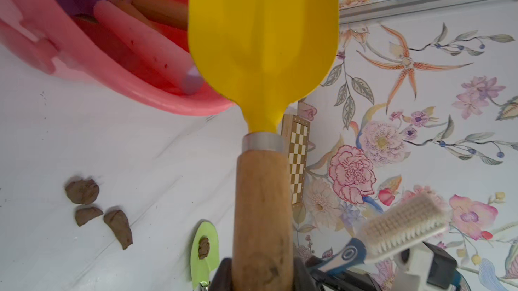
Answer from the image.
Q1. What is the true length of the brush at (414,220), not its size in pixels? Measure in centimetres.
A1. 13.2cm

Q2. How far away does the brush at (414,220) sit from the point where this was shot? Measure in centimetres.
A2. 23.3cm

